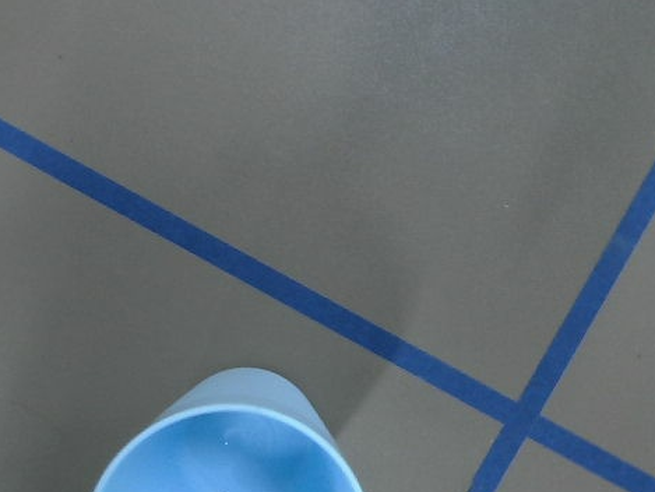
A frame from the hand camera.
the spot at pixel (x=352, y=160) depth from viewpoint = 248 millimetres.
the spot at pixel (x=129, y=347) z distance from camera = 249 millimetres.
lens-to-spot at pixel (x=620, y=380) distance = 261 millimetres.
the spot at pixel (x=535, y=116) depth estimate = 250 millimetres.
